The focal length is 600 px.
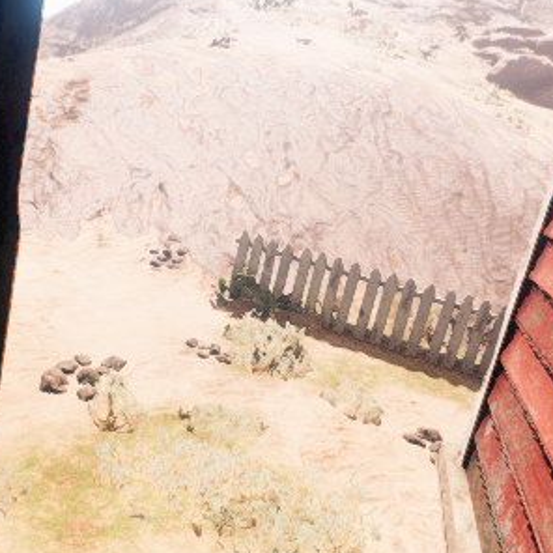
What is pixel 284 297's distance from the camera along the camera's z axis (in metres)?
8.61

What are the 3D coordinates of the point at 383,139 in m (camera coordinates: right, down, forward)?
(2.29, -2.95, 12.83)

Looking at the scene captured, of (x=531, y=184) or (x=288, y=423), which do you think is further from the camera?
(x=531, y=184)

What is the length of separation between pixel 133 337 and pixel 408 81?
1142 cm

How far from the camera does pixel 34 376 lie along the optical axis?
16.9 ft

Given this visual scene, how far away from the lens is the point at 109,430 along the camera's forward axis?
14.8ft

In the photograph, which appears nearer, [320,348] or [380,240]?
[320,348]

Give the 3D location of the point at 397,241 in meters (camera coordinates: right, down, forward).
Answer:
(2.19, -0.63, 10.93)

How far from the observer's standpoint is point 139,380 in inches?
217

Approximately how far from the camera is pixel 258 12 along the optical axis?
21.9 metres

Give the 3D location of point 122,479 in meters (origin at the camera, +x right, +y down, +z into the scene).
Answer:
(-1.00, 1.32, 3.88)

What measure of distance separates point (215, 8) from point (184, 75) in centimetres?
1183

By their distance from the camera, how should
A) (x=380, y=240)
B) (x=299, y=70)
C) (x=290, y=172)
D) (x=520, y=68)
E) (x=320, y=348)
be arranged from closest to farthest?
1. (x=320, y=348)
2. (x=380, y=240)
3. (x=290, y=172)
4. (x=299, y=70)
5. (x=520, y=68)

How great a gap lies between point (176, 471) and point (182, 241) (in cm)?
606

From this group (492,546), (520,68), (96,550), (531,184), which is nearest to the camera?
(492,546)

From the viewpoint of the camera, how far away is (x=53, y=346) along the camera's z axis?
577cm

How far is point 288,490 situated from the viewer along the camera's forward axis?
4.20m

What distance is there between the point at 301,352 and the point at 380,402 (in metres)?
1.26

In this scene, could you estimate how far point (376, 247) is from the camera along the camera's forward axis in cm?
1070

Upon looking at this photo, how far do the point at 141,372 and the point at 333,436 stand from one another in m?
1.92

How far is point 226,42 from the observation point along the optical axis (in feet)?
52.6

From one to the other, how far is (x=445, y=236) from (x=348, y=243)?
2086 millimetres

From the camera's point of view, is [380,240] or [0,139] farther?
[380,240]
